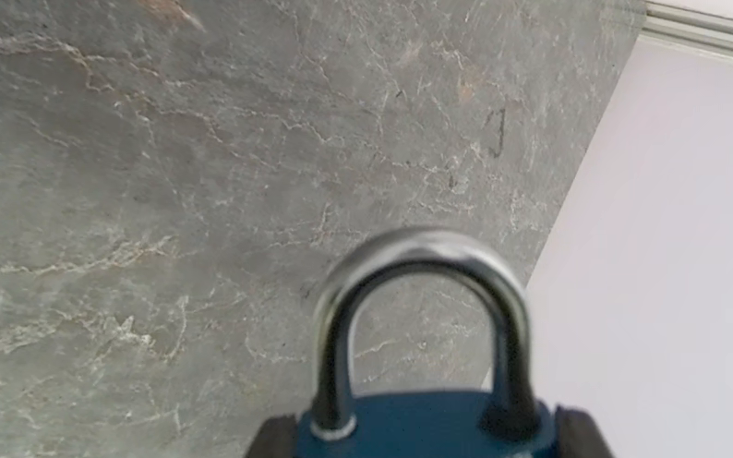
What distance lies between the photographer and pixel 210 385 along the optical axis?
12.55 inches

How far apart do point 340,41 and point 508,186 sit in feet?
0.92

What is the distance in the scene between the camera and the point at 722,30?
0.69 metres

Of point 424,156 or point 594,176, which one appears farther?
point 594,176

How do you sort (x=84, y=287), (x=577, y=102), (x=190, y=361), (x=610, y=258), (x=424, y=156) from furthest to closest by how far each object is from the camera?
(x=610, y=258) → (x=577, y=102) → (x=424, y=156) → (x=190, y=361) → (x=84, y=287)

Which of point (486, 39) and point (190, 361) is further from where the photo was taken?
point (486, 39)

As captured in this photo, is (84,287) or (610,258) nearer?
(84,287)

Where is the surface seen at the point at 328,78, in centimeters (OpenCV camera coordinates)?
(-1.8, -7.0, 29.9)

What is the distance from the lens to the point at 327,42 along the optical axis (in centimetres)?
28.9

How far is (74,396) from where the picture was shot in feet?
0.85

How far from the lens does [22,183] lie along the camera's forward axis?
0.679 ft

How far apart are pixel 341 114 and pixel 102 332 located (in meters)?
0.14

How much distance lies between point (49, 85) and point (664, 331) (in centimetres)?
61.7

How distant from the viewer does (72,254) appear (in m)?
0.23

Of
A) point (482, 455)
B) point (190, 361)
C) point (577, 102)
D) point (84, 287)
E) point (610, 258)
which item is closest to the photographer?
point (482, 455)

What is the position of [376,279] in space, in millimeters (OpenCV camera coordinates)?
(2, 6, 93)

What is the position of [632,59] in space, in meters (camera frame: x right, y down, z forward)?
(0.332, -0.197, 0.728)

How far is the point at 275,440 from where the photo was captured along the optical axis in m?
0.09

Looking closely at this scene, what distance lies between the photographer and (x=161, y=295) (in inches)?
10.72

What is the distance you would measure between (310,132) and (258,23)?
0.07m

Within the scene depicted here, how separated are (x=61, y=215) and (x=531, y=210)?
0.47m

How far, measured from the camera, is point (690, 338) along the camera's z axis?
63.4cm

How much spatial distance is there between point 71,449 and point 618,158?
2.013ft
